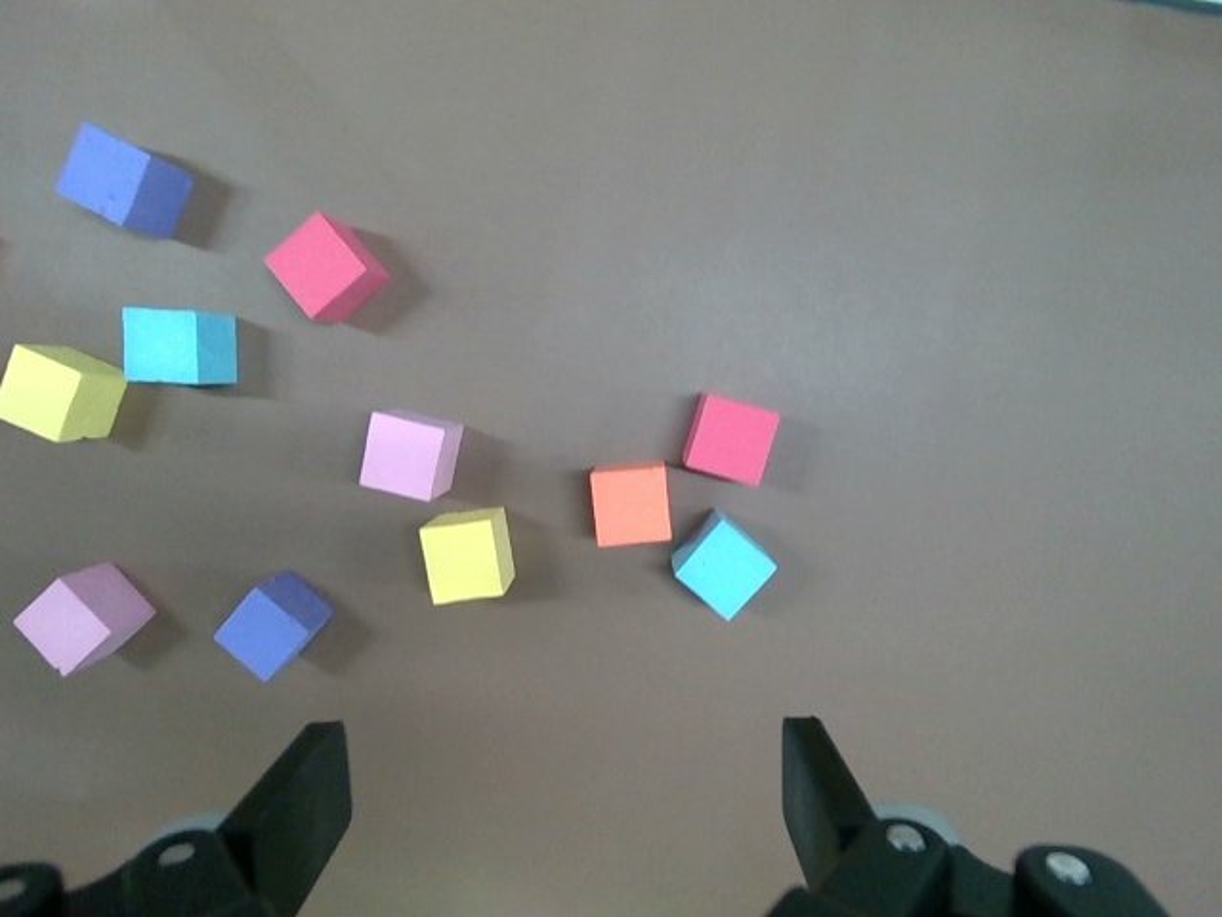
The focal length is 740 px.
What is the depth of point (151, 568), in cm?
67.4
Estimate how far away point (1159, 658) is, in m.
0.637
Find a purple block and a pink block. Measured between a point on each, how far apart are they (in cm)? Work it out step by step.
Purple block: pixel (409, 447), depth: about 58.8 cm
Pink block: pixel (325, 266), depth: about 57.9 cm
Gap in the image plane: about 15.7 cm
Depth gap = 58.8 - 57.9 = 0.9 cm
Distance = sqrt(gap in the image plane^2 + depth gap^2) = sqrt(15.7^2 + 0.9^2) = 15.7 cm
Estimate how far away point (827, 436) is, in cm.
63.2
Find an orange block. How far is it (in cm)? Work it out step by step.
Position in the image: (631, 495)
Opposite edges: (627, 467), (634, 543)
Span in pixels = sqrt((634 - 627)^2 + (543 - 467)^2) = 76 px
Real span: about 6.0 cm
Distance from the camera = focal length * real span / span in pixels = 740 * 6.0 / 76 = 58.4 cm
